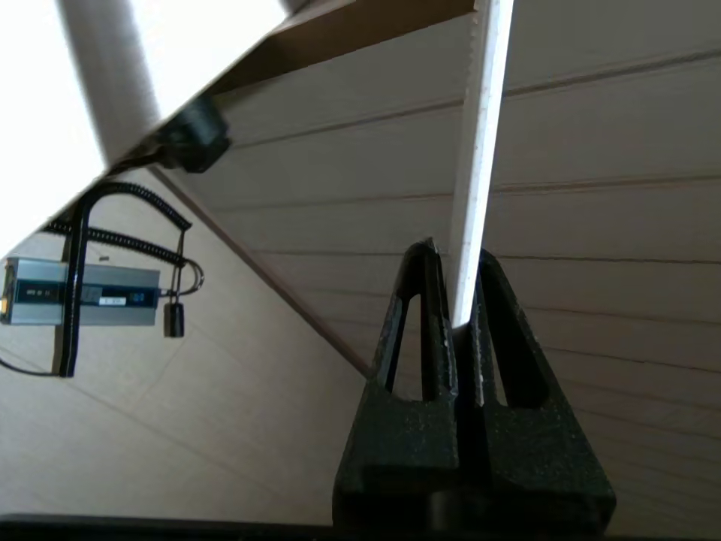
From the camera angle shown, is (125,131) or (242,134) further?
(242,134)

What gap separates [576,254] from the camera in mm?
595

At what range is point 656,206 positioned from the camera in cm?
47.4

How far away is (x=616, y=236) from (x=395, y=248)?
1.144 feet

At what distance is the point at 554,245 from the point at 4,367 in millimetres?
862

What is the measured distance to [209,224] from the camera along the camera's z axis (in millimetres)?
1066

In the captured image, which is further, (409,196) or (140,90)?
(409,196)

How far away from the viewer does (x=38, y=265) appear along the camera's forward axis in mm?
815

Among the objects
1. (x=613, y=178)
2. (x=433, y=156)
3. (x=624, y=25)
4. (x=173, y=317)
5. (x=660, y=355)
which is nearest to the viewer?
(x=624, y=25)

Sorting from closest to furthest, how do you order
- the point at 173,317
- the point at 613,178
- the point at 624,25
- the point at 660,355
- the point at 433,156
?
the point at 624,25 < the point at 613,178 < the point at 433,156 < the point at 660,355 < the point at 173,317

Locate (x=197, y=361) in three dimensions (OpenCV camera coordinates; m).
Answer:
(-0.343, 0.191, 1.064)

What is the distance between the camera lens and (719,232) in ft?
1.512

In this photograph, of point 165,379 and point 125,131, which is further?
point 165,379

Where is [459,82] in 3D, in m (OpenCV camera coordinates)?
(0.098, -0.187, 0.475)

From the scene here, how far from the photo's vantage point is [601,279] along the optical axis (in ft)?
1.999

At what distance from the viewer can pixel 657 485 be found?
110.2 centimetres

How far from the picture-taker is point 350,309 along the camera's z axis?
1093 mm

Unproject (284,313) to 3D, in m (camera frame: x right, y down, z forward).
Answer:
(-0.187, 0.106, 1.232)

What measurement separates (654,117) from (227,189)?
0.706 meters

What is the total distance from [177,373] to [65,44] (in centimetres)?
96.0

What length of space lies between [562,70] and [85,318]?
2.713ft

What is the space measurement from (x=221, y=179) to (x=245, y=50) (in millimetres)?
704

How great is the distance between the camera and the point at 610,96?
1.335 ft
